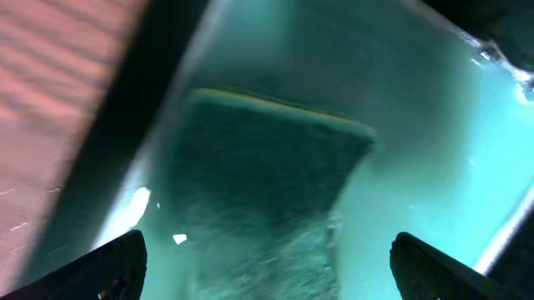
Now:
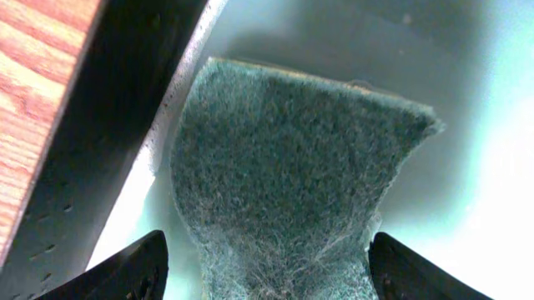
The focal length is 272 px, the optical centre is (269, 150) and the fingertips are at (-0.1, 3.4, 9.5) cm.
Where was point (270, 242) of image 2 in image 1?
[246, 239]
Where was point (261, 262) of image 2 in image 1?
[239, 255]
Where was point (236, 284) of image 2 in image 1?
[219, 276]
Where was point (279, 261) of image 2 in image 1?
[254, 254]
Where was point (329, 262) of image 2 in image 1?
[295, 255]
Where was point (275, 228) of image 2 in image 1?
[251, 227]
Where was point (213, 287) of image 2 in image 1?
[199, 279]
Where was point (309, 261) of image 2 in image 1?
[278, 254]
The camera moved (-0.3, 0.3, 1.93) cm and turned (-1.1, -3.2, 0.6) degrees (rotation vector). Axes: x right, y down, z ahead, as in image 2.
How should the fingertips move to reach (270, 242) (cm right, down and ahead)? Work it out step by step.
Same point in image 1: (246, 239)
Lens distortion: small
Corrected for the turn = (246, 239) rotated by (1.1, 3.2, -0.6) degrees = (262, 233)
Disparity in y = 233 - 242 = -9 px, too small to triangulate
Depth: about 7.7 cm
Right of the camera = (x - centre x) * depth / focal length = (270 - 269) * 7.7 / 272 = 0.0 cm
Down from the camera = (y - centre y) * depth / focal length = (242 - 150) * 7.7 / 272 = 2.6 cm
From the fingertips = (right, down, depth) - fingertips = (0.0, 2.6, 7.7) - (-0.1, 3.4, 9.5) = (0.1, -0.8, -1.8) cm
Would the fingertips close on that exact spot? maybe
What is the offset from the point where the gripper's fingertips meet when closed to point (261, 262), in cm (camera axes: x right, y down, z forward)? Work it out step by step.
Same point in image 1: (239, 255)
Lens distortion: small
Corrected for the turn = (239, 255) rotated by (1.1, 3.2, -0.6) degrees = (256, 249)
Disparity in y = 249 - 262 = -13 px
Pixels from centre = 249 - 150 = 99 px
Depth = (focal length * move down - pixels from centre * move ahead) / disparity = (272 * 0.3 - 99 * 1.93) / (-13) = (81.6 - 191.07) / (-13) = -109.47 / (-13) = 8.4 cm
Right of the camera = (x - centre x) * depth / focal length = (261 - 269) * 8.4 / 272 = -0.2 cm
Down from the camera = (y - centre y) * depth / focal length = (262 - 150) * 8.4 / 272 = 3.5 cm
From the fingertips = (right, down, depth) - fingertips = (-0.2, 3.5, 8.4) - (-0.1, 3.4, 9.5) = (-0.1, 0.1, -1.1) cm
Would the fingertips close on that exact spot? yes
